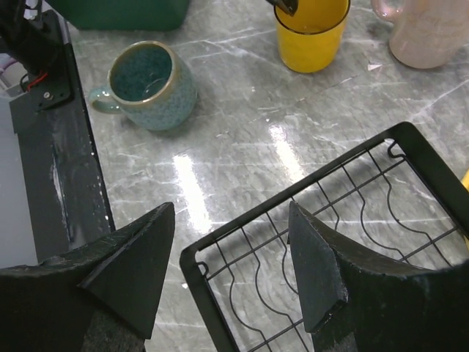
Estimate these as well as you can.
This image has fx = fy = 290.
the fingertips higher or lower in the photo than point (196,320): higher
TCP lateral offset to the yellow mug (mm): right by 85
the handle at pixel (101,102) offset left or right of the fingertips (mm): left by 185
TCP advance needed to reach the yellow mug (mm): 256
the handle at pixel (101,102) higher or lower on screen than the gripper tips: higher
